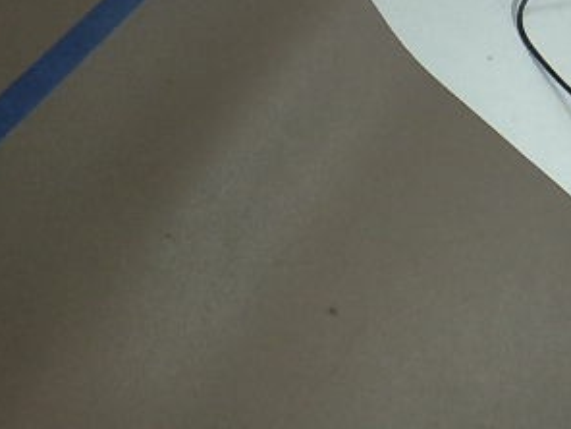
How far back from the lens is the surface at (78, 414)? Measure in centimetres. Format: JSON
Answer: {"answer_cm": 25.2}
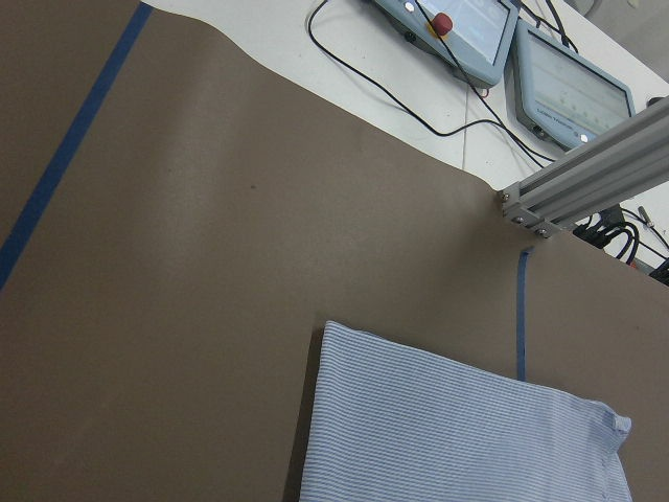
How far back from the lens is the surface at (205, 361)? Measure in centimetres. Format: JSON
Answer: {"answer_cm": 30.4}
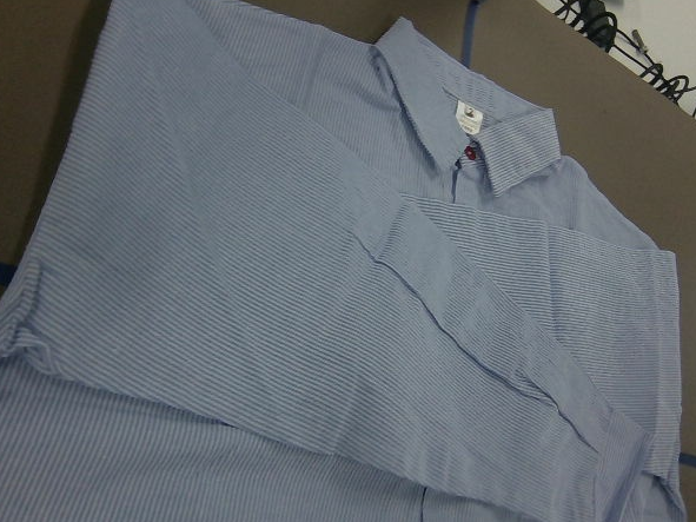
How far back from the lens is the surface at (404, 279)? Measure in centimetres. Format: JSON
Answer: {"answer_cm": 36.4}
